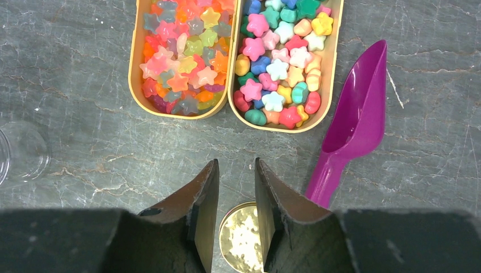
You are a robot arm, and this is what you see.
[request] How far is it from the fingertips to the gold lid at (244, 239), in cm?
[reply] 16.3
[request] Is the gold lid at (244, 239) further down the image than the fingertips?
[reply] yes
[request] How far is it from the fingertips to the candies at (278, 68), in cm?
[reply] 14.2
